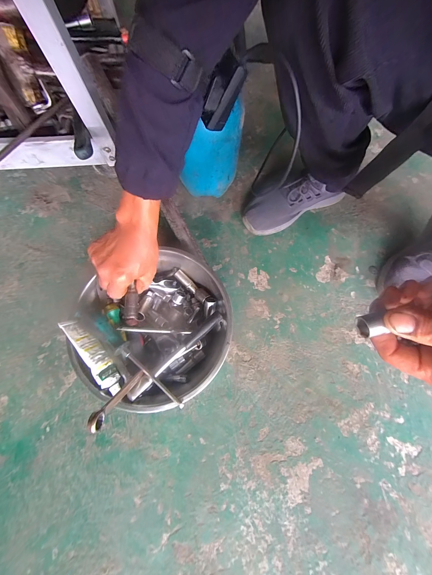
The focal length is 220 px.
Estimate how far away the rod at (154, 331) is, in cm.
39.8
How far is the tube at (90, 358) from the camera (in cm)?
35.7
